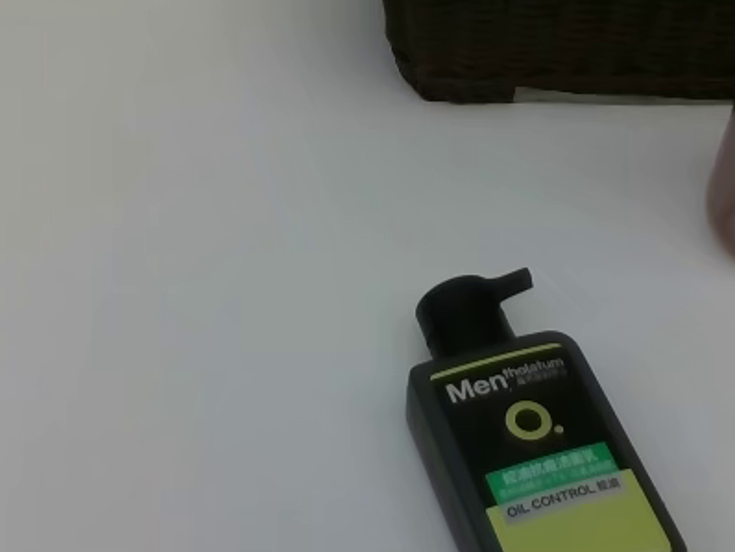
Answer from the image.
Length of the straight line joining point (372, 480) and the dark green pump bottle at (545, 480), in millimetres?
~73mm
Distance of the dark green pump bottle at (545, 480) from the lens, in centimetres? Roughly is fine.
~37cm
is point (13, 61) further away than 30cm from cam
yes
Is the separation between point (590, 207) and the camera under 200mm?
no
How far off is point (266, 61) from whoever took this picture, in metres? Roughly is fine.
~0.58m
